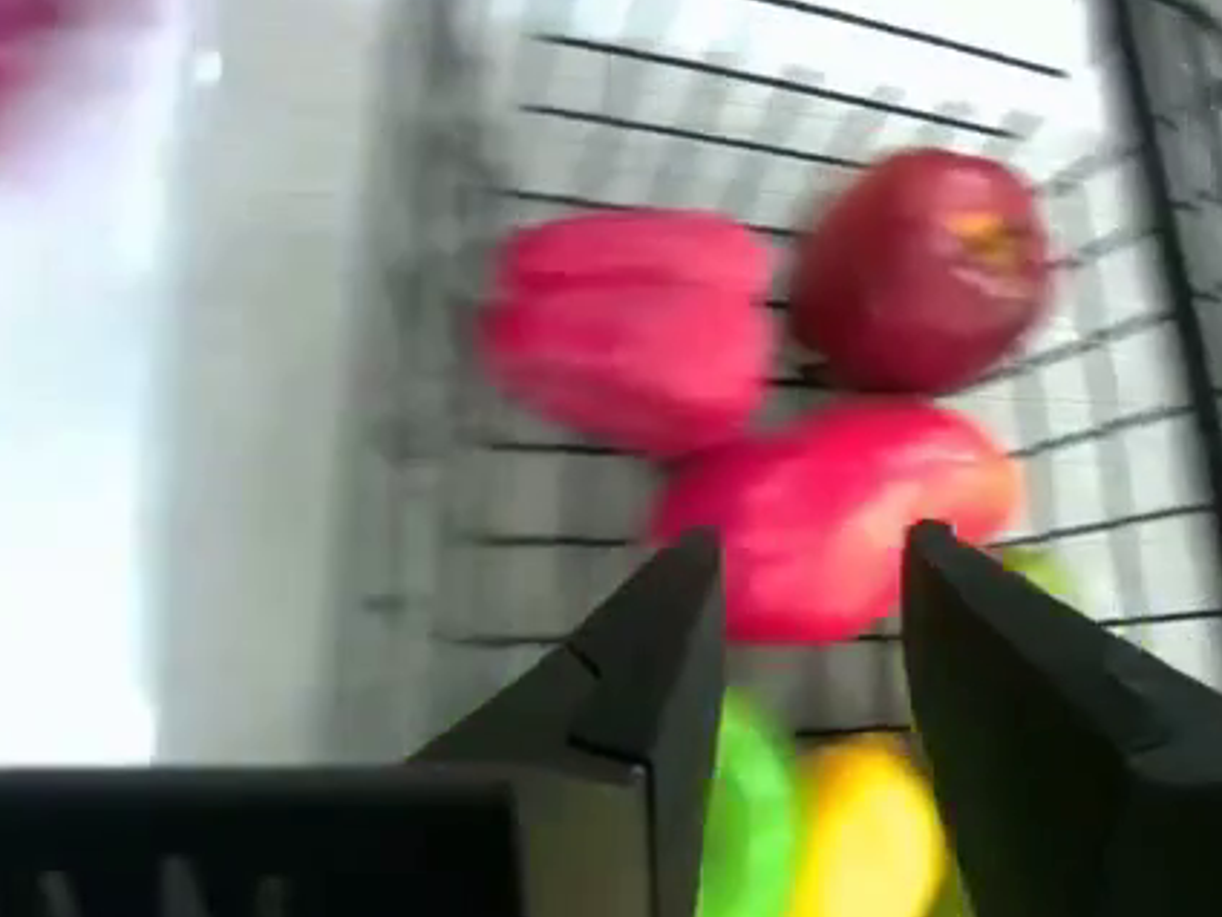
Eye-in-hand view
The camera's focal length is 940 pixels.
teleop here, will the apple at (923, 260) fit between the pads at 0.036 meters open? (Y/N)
N
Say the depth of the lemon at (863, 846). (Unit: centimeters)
23.4 centimeters
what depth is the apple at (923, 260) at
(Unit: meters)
0.254 meters
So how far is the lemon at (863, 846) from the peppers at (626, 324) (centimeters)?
14.4 centimeters
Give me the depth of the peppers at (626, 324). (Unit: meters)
0.239 meters
